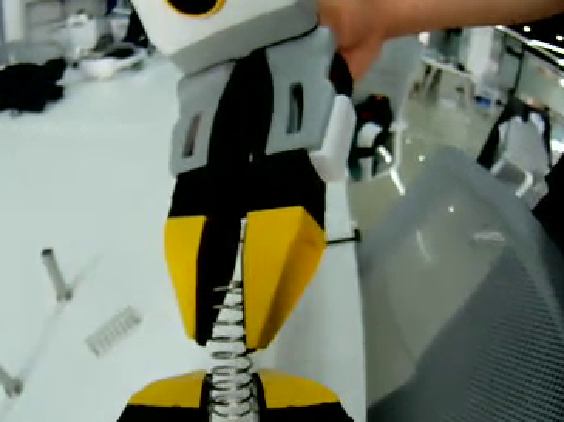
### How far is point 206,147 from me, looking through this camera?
Around 13.2 cm

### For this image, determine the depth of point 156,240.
Around 33.7 cm

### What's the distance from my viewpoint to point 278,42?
Around 13.5 cm

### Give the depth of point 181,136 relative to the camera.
Around 14.3 cm

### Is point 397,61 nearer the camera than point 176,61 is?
No

